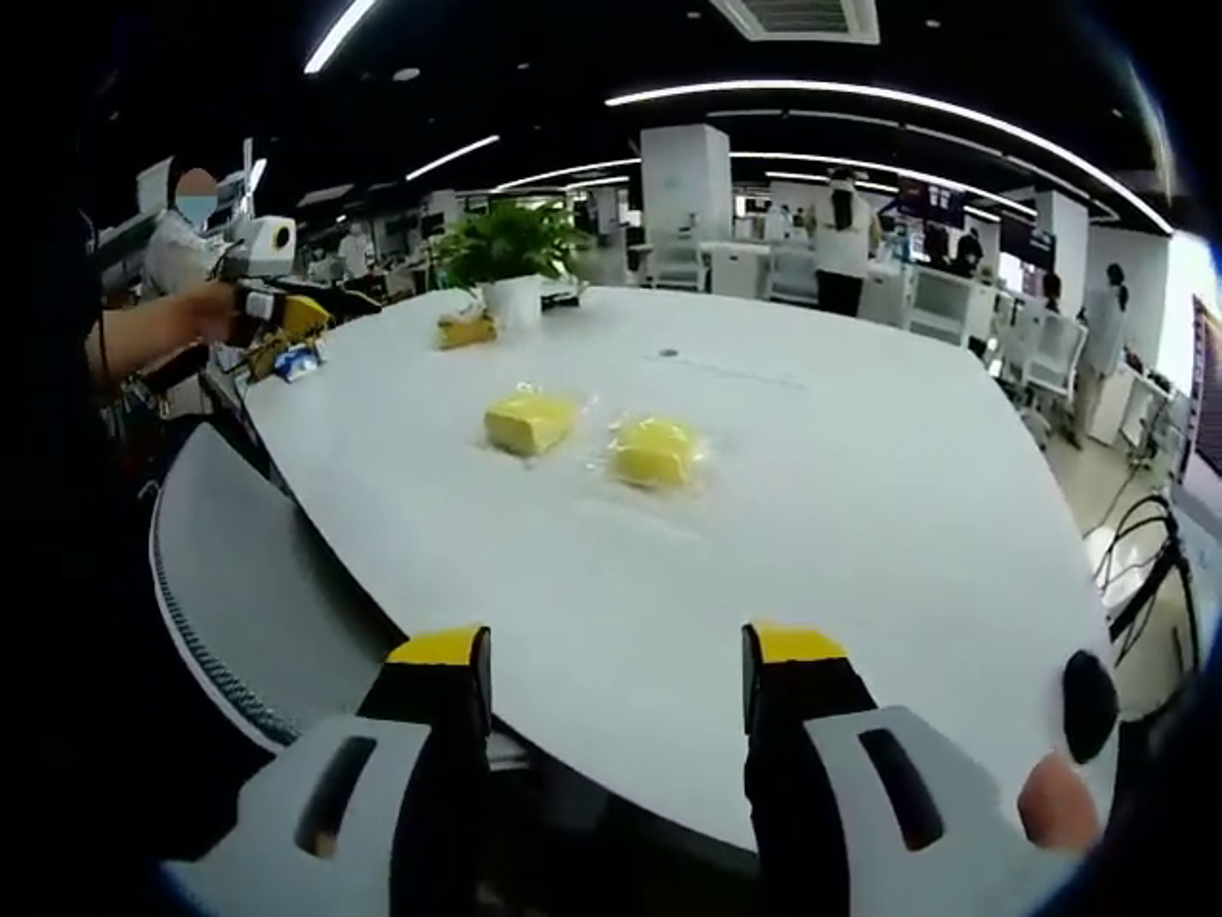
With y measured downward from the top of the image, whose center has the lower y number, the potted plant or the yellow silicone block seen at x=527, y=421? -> the potted plant
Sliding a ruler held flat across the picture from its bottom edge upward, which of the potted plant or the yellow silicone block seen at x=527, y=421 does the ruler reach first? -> the yellow silicone block
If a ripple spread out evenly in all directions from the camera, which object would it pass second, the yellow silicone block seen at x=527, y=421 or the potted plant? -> the potted plant
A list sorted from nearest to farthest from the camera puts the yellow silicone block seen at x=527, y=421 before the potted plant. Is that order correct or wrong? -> correct
